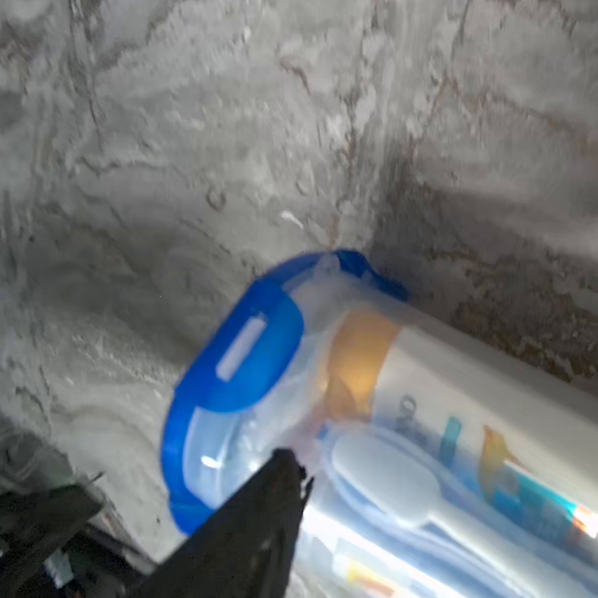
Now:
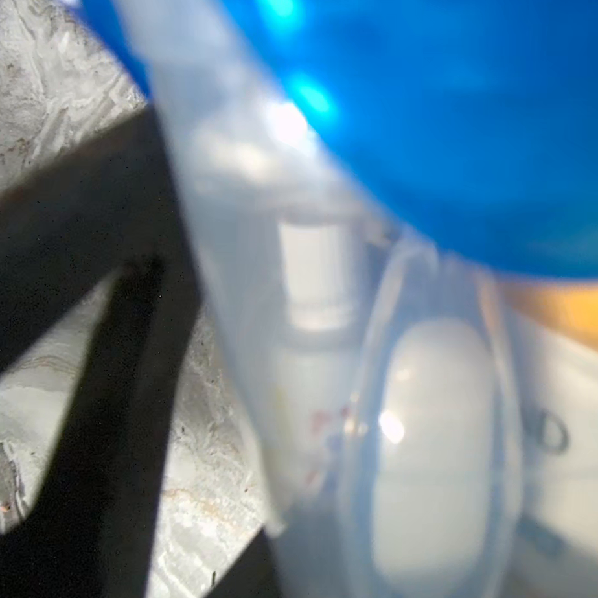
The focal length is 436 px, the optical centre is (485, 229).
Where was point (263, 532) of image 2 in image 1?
moved
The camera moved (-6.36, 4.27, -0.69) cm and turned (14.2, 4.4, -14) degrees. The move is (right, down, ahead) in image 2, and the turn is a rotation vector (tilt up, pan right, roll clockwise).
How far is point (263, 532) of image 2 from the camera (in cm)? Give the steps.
Same point in image 1: it moved, so can't triangulate
Estimated depth: about 7.3 cm
